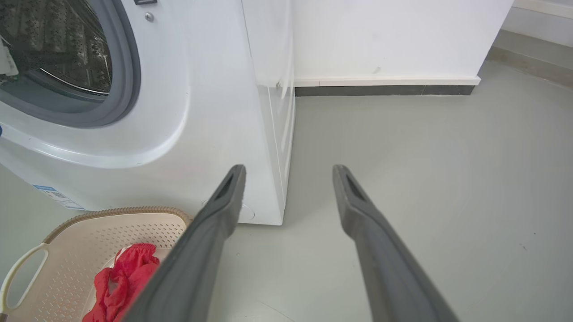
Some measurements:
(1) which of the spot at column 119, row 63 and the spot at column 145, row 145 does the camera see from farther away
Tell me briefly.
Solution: The spot at column 145, row 145 is the more distant one.
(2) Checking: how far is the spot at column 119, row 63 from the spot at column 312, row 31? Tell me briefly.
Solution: approx 25.7 inches
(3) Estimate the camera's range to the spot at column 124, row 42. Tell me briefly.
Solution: Approximately 9.5 inches.
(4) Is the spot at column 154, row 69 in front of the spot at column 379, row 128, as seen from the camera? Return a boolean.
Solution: True
